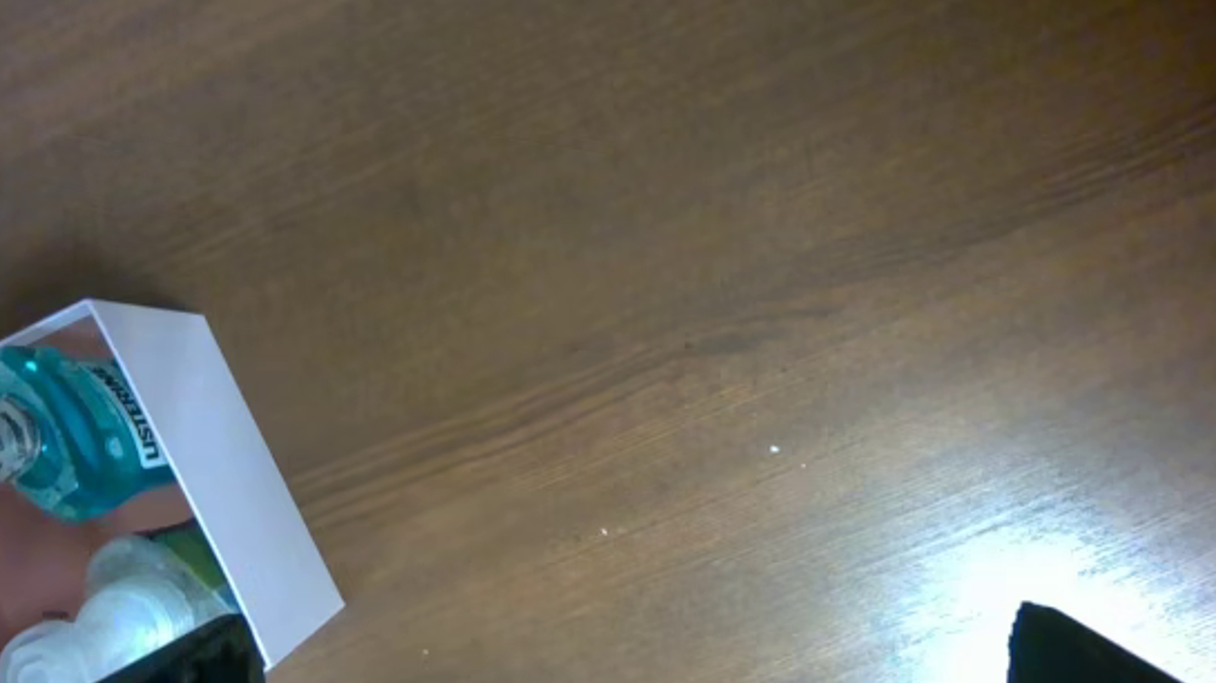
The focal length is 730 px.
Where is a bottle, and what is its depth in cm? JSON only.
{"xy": [45, 429], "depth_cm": 28.5}
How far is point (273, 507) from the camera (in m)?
0.400
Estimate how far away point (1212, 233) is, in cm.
40.8
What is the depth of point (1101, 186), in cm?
40.9
